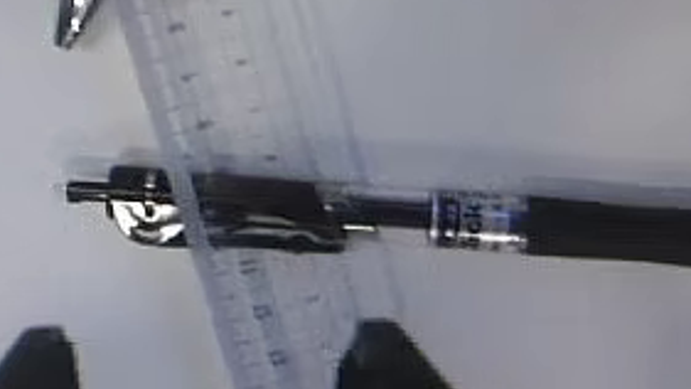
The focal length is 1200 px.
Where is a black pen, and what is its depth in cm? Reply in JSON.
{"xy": [247, 212], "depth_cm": 24.3}
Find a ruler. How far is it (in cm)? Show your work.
Location: (215, 16)
Opposite edges: (142, 88), (315, 38)
Span in pixels = sqrt((315 - 142)**2 + (88 - 38)**2) = 180 px
Real span ~ 3.7 cm
Depth = focal length * real span / span in pixels = 1200 * 3.7 / 180 = 24.7 cm
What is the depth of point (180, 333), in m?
0.260
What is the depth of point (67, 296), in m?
0.261
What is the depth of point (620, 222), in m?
0.238
